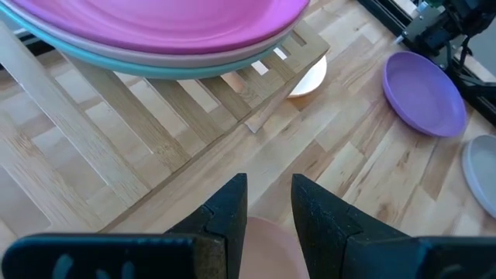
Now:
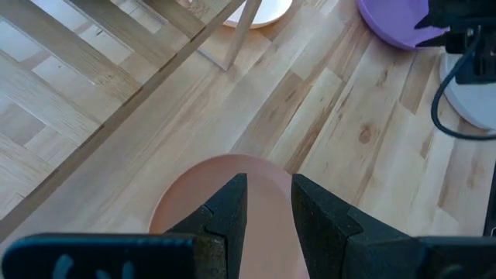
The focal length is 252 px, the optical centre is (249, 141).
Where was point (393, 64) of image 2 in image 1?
[415, 146]
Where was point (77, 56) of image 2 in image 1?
[143, 127]
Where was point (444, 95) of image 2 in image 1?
[468, 187]
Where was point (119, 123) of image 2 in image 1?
[164, 187]
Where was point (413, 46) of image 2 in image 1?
[436, 133]
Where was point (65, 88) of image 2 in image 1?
[128, 153]
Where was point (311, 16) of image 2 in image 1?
[339, 93]
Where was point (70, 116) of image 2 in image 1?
[127, 179]
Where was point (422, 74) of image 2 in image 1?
[444, 161]
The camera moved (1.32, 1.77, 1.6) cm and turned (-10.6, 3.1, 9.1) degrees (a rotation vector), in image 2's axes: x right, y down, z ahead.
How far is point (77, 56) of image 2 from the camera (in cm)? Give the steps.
Match in image 1: (143, 127)
Lens distortion: small
Corrected for the turn = (143, 127) rotated by (10.6, -3.1, -9.1) degrees = (119, 98)
Shift in x = 119 - 77 = 42 px
Pixels from centre = 119 - 249 = -130 px
Depth = (focal length × move right - pixels from centre × move ahead) / shift = (252 × 1.32 - (-130) × 1.6) / 42 = (332.64 - (-208)) / 42 = 540.64 / 42 = 12.9 cm
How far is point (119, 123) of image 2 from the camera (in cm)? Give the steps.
Match in image 1: (164, 187)
Lens distortion: small
Corrected for the turn = (164, 187) rotated by (10.6, -3.1, -9.1) degrees = (155, 154)
Shift in x = 155 - 119 = 36 px
Pixels from centre = 155 - 249 = -94 px
Depth = (focal length × move right - pixels from centre × move ahead) / shift = (252 × 1.32 - (-94) × 1.6) / 36 = (332.64 - (-150.4)) / 36 = 483.04 / 36 = 13.4 cm
